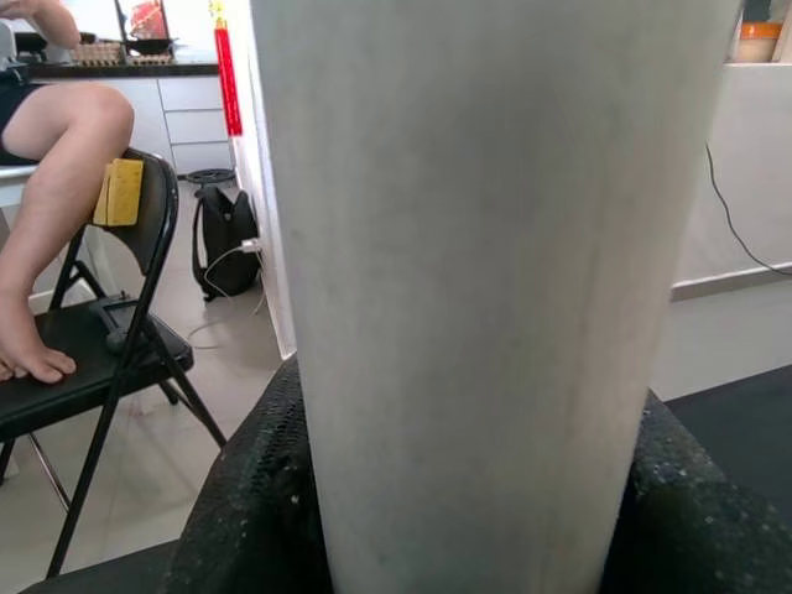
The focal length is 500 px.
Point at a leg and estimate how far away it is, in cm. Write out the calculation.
Pixel: (72, 126)
Opposite edges: (11, 367), (78, 83)
Apparent span = sqrt((78 - 11)^2 + (367 - 83)^2) = 292 px
Physical span: about 49.5 cm
Depth = focal length * physical span / apparent span = 500 * 49.5 / 292 = 84.8 cm
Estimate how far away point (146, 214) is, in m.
0.81
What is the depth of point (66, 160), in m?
0.81
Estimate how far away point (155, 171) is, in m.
0.81
